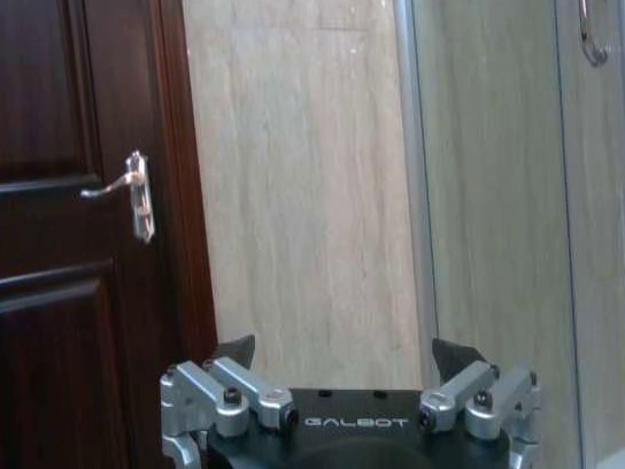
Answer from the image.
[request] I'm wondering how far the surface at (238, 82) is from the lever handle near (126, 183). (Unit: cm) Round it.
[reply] 29
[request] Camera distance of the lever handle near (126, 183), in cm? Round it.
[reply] 80
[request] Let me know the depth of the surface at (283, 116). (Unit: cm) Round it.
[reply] 82
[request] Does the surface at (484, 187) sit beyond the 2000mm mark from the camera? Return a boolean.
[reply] False
